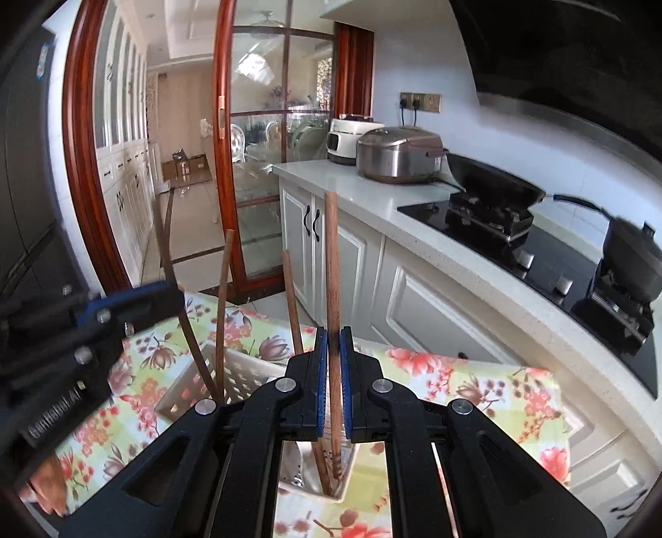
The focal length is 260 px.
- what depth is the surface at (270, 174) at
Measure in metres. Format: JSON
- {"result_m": 1.32}
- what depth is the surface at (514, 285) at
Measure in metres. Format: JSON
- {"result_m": 0.38}
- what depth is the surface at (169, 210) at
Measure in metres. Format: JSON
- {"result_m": 2.89}
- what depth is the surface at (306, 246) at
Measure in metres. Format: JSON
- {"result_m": 1.10}
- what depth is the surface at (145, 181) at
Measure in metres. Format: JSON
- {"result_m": 2.21}
